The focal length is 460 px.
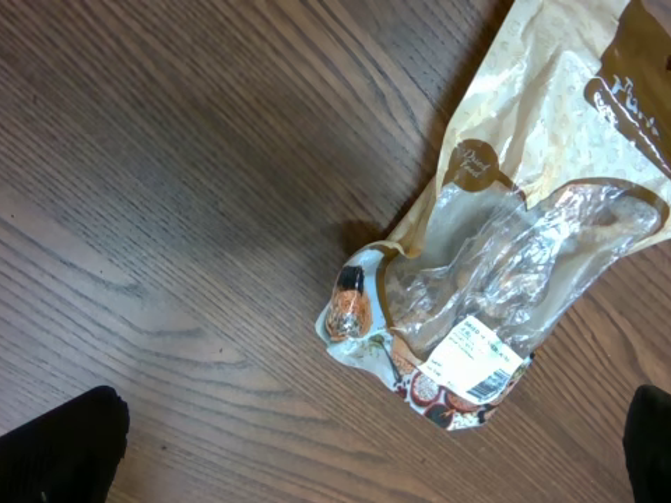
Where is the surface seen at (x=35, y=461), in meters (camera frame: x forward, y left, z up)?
(0.075, 0.048, -0.033)

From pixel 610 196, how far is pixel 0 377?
31.7 centimetres

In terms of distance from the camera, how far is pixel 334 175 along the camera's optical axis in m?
0.22

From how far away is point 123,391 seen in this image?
257mm

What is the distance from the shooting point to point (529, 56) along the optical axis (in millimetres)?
177

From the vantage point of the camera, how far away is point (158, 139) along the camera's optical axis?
0.21 meters

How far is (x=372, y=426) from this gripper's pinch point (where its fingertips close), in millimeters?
193

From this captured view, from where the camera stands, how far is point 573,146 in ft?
0.60

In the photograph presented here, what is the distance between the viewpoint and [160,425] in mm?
266

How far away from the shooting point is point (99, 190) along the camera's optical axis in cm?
21.6

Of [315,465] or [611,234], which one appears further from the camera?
[315,465]

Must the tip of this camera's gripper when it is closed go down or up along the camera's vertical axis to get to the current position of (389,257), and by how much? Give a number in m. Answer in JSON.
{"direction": "up", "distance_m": 0.031}

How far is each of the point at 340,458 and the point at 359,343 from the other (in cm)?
10.4

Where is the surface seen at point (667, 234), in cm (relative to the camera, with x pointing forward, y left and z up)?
(20.6, -16.0, 0.8)

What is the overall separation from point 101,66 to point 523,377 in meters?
0.27

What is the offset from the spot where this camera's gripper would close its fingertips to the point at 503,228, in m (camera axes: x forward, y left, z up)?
(0.106, -0.071, 0.044)

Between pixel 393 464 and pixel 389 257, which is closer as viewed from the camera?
pixel 389 257

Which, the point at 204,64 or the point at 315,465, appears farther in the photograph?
the point at 315,465

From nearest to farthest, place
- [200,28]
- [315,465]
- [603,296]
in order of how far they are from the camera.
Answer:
[200,28] < [603,296] < [315,465]

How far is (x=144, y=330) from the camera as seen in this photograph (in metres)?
0.24

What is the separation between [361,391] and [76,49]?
0.712ft

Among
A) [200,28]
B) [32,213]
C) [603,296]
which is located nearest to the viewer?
[200,28]

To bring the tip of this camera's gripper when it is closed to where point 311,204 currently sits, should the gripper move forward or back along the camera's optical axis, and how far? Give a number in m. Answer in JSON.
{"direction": "forward", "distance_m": 0.127}

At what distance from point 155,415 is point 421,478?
169 mm

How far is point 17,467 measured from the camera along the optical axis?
0.07 meters

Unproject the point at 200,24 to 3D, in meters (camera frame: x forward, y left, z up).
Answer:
(0.192, 0.056, 0.094)

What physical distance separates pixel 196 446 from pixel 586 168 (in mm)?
257
